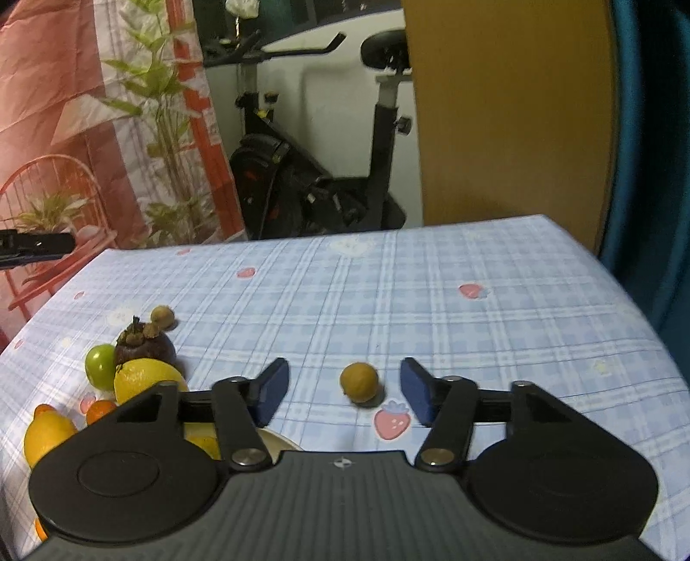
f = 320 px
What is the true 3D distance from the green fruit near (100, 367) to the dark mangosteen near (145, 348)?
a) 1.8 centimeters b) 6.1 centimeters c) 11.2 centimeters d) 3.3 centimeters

b

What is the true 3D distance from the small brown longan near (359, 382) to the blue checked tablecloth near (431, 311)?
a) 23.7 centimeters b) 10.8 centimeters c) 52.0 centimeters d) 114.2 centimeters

b

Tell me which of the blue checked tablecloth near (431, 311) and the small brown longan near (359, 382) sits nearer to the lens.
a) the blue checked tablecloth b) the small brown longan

b

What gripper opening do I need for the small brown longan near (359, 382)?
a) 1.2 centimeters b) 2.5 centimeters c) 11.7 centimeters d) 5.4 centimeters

b

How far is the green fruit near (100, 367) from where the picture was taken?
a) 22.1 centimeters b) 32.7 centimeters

a

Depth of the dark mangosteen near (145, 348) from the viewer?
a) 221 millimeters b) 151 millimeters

a

